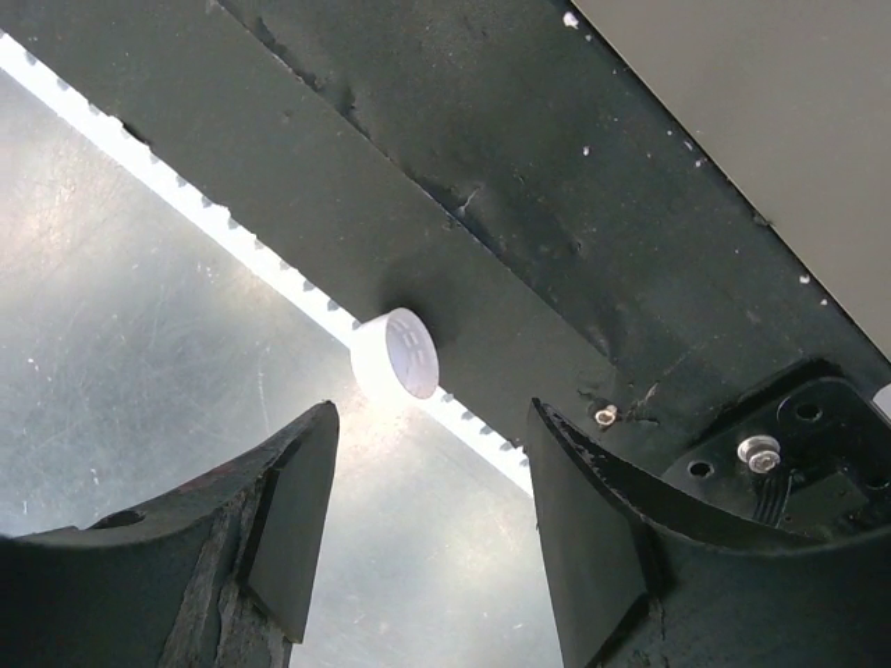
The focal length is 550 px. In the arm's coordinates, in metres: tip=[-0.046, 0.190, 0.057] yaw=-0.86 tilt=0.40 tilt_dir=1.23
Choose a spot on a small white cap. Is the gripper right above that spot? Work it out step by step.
Small white cap: pixel (394, 361)
Spot straight below the gripper: (460, 331)
Gap right in the picture ≈ -0.016 m
Gap up in the picture ≈ 0.001 m
Picture right, in the arm's axes = (cos(yaw), sin(yaw)) = (cos(-0.86), sin(-0.86)) = (0.652, -0.758)
Picture up, in the arm's axes = (-sin(yaw), cos(yaw)) = (0.758, 0.652)
Move = gap right × picture right + gap up × picture up = -0.016 × (0.652, -0.758) + 0.001 × (0.758, 0.652) = (-0.010, 0.013) m
Goal = tip + move = (-0.046, 0.190) + (-0.010, 0.013) = (-0.056, 0.203) m
Length of the move = √((-0.010)² + 0.013²) = 0.016 m
Lined up (within 0.02 m)? 0.016 < 0.02, so yes
